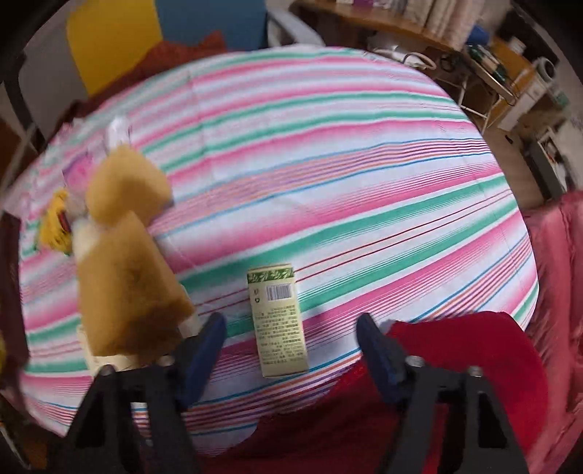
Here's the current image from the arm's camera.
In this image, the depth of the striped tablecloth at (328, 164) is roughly 0.216 m.
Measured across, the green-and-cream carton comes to 0.032 m.
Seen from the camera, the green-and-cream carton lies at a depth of 0.143 m.
